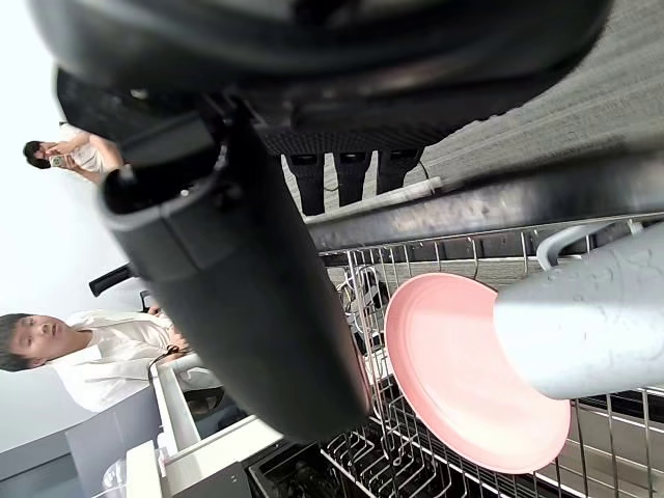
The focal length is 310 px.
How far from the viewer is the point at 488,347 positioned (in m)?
0.302

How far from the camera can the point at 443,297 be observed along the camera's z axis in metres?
0.315

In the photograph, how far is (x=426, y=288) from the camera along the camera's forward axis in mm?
321

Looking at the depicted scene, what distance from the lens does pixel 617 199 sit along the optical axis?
113mm

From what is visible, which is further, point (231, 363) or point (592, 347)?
point (592, 347)

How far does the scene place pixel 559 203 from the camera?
0.412 ft

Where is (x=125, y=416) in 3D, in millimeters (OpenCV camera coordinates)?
(-623, 474, 905)

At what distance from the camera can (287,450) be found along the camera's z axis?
51.5 cm

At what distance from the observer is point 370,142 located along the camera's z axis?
7.5cm

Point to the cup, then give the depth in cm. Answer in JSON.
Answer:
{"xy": [581, 326], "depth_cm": 15.5}

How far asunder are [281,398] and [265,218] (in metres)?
0.039

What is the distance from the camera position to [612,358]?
14.8cm

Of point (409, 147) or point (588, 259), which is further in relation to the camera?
point (588, 259)

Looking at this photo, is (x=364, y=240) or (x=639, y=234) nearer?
(x=639, y=234)

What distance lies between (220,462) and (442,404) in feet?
1.252

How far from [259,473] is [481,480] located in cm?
31.4

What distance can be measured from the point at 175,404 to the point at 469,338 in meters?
0.879

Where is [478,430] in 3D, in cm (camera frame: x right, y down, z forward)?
(14.7, 18.5, 32.6)
